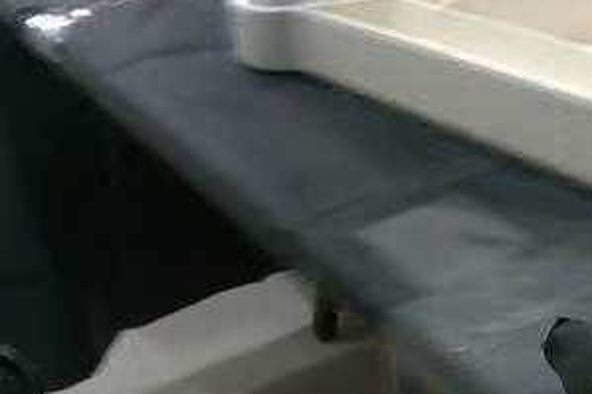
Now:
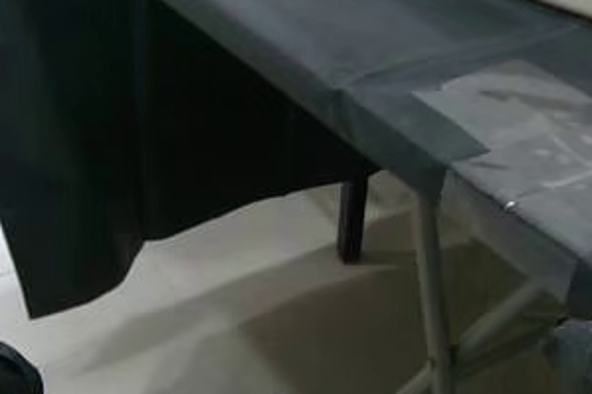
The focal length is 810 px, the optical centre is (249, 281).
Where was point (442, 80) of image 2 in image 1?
[385, 217]
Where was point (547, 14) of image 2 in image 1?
[484, 145]
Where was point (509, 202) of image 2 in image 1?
[447, 349]
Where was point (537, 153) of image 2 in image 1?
[470, 296]
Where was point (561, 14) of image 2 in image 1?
[497, 145]
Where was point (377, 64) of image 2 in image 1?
[324, 201]
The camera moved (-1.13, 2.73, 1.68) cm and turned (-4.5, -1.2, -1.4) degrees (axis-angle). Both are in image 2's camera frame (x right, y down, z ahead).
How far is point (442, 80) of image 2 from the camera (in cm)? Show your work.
In image 1: (385, 217)
Lens distortion: small
Without the rotation = (385, 217) rotated by (4.5, 1.2, 1.4) degrees = (406, 156)
Parallax in y = 156 - 80 = 76 px
Pixels from centre = 156 - 281 = -125 px
Depth = (focal length * move down - pixels from centre * move ahead) / parallax = (810 * 2.73 - (-125) * 1.68) / 76 = (2211.3 - (-210)) / 76 = 2421.3 / 76 = 31.9 cm
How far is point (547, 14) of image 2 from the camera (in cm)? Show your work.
In image 1: (484, 145)
Lens distortion: small
Without the rotation = (484, 145) rotated by (4.5, 1.2, 1.4) degrees = (511, 84)
Parallax in y = 84 - 14 = 70 px
Pixels from centre = 84 - 281 = -197 px
Depth = (focal length * move down - pixels from centre * move ahead) / parallax = (810 * 2.73 - (-197) * 1.68) / 70 = (2211.3 - (-330.96)) / 70 = 2542.26 / 70 = 36.3 cm
